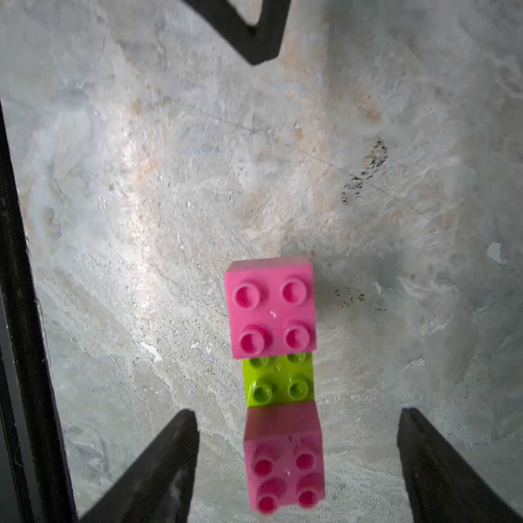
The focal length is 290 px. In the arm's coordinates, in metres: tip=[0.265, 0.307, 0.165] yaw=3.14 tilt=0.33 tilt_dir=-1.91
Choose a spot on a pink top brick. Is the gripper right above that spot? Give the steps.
Pink top brick: pixel (284, 466)
Spot straight below the gripper: (286, 368)
Error right in the image ≈ -0.002 m
Error up in the image ≈ -0.029 m
Image right, in the arm's axes = (cos(yaw), sin(yaw)) = (cos(3.14), sin(3.14)) = (-1.000, 0.002)
Image up, in the arm's axes = (-sin(yaw), cos(yaw)) = (-0.002, -1.000)
Move = error right × image right + error up × image up = -0.002 × (-1.000, 0.002) + (-0.029) × (-0.002, -1.000) = (0.002, 0.029) m
New position = tip + move = (0.265, 0.307) + (0.002, 0.029) = (0.267, 0.336) m
Distance to move = √(0.002² + 0.029²) = 0.029 m
Lined up (within 0.02 m)? 0.029 ≥ 0.02, so no
